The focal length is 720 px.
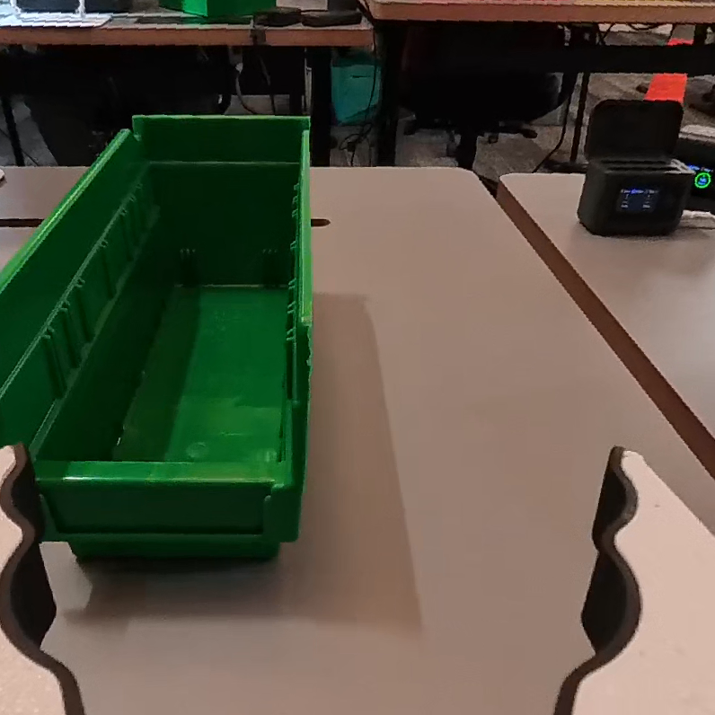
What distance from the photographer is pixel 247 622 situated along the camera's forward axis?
0.242 meters

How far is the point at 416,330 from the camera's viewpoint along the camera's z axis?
45.9cm

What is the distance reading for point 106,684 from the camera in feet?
0.705

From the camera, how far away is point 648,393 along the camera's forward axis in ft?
1.354

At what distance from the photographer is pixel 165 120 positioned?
458 millimetres

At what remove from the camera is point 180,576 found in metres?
0.262
